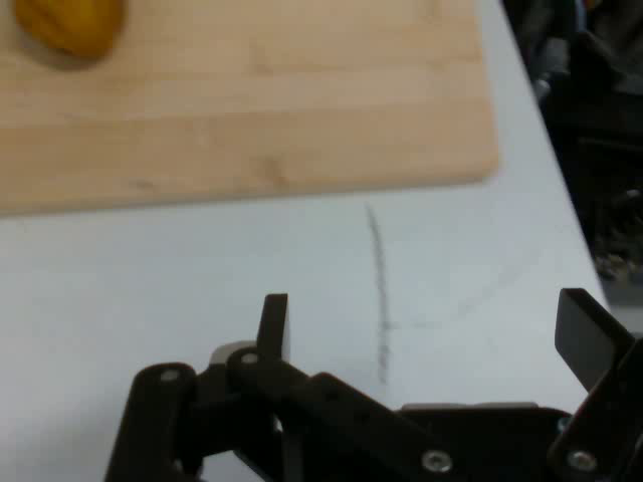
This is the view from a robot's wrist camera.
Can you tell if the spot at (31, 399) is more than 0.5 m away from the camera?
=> nope
